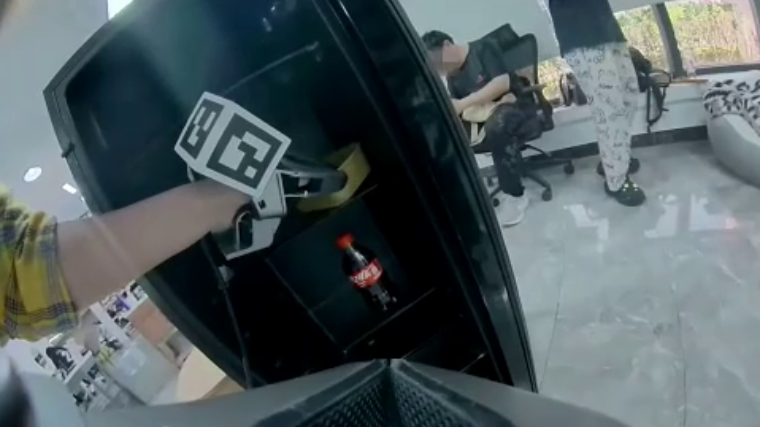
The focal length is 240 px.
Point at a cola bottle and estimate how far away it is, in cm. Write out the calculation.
Position in the image: (360, 264)
Edge pixels: (342, 237), (390, 310)
Size in pixels = √((390 - 342)² + (310 - 237)²) = 87 px
Real size ≈ 16.3 cm
Depth = focal length · real size / size in pixels = 240 · 16.3 / 87 = 45.0 cm
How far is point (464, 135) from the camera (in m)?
0.230
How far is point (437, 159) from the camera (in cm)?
24.0
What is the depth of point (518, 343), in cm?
38.3
